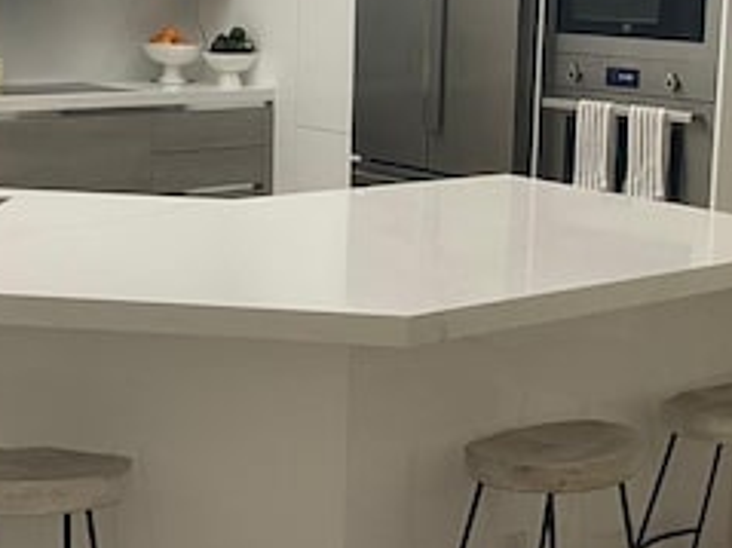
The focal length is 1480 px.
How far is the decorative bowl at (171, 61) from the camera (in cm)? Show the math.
Edge pixels: (143, 51), (200, 51)
Physical size ~ 24.6 cm
Apparent size = 200 - 143 = 57 px
Depth = focal length * physical size / apparent size = 1480 * 24.6 / 57 = 638.7 cm
